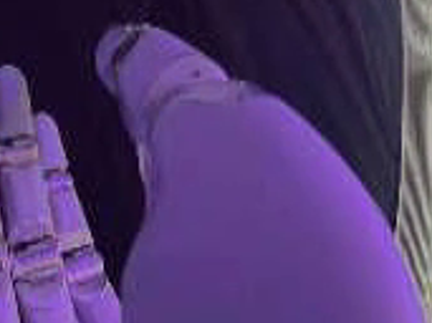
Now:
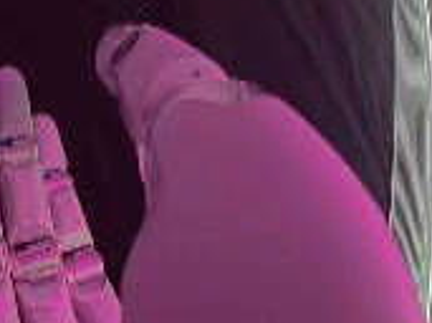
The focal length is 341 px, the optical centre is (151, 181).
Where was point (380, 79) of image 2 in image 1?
[388, 61]
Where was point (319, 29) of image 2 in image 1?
[328, 12]
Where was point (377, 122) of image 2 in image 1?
[386, 104]
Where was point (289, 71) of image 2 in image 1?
[299, 56]
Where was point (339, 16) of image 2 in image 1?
out of view
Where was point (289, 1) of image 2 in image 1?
out of view
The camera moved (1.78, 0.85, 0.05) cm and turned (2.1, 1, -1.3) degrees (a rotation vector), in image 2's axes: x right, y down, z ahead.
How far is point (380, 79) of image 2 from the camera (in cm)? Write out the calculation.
In image 1: (388, 61)
Lens distortion: too large to triangulate
Depth by eye ≈ 129.1 cm
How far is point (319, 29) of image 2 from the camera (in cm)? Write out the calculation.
In image 1: (328, 12)
Lens distortion: too large to triangulate
Depth by eye ≈ 103.8 cm
